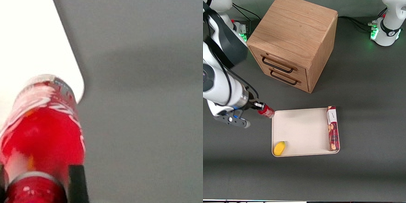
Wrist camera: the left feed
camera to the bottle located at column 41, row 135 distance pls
Approximately 0.175 m.
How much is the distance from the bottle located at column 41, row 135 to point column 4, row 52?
approx 0.264 m
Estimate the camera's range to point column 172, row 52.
Roughly 0.433 m.
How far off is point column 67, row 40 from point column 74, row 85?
~0.055 m
